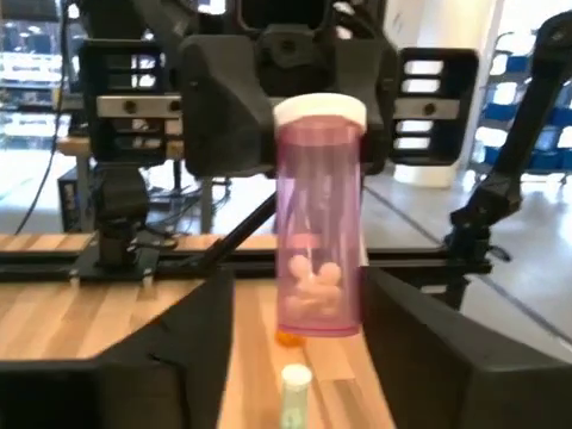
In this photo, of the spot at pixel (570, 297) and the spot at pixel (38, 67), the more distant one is the spot at pixel (38, 67).
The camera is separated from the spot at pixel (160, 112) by 0.18 m.
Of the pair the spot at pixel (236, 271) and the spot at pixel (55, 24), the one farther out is the spot at pixel (55, 24).
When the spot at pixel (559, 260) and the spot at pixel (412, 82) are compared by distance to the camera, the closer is the spot at pixel (412, 82).
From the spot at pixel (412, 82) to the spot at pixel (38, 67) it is 4.19 m.
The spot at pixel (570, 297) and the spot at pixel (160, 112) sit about 2.95 m from each other.
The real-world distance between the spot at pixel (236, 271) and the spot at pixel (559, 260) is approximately 3.20 m.
